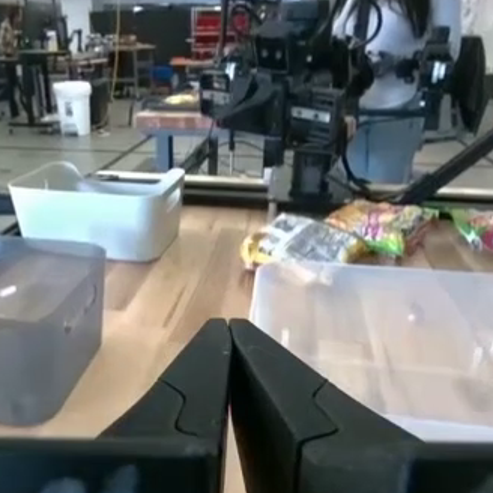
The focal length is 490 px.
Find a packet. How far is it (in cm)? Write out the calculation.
Pixel: (390, 224)
Edge pixels: (327, 222), (423, 233)
Size in pixels = √((423 - 327)² + (233 - 222)²) = 97 px
True size ≈ 11.8 cm
Distance = focal length · true size / size in pixels = 490 · 11.8 / 97 = 59.6 cm
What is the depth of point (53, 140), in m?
5.272
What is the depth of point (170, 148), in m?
1.830
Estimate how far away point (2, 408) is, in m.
0.323
